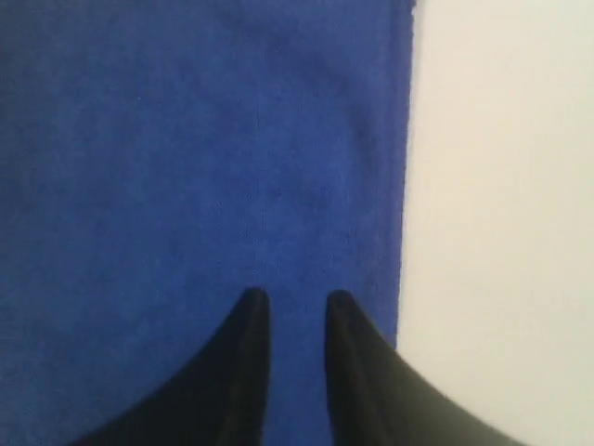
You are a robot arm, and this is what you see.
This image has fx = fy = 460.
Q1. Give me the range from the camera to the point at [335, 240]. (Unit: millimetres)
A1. Approximately 168 millimetres

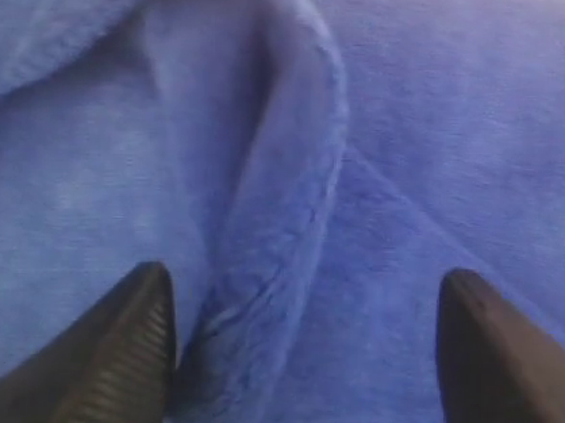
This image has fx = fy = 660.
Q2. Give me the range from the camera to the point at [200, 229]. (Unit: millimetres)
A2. Approximately 170 millimetres

